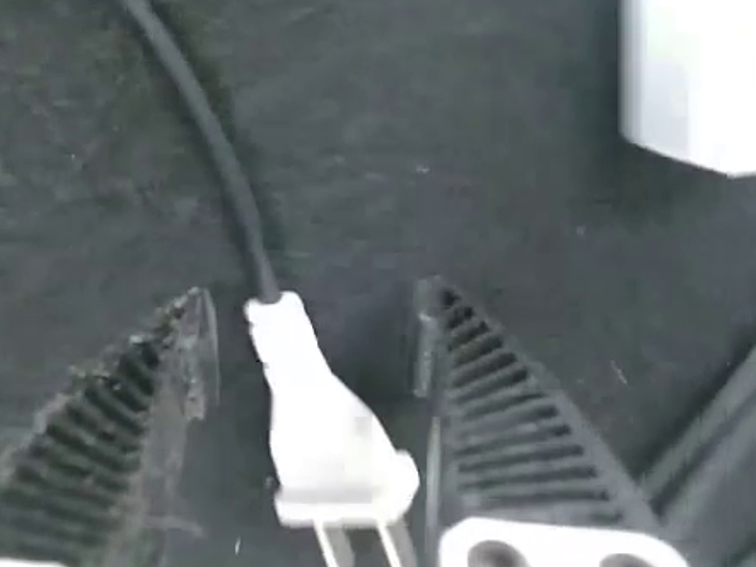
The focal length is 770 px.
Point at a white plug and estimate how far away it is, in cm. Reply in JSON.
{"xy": [345, 480], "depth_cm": 12.9}
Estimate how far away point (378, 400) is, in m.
0.14
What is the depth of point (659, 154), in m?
0.12
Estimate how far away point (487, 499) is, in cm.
8.5
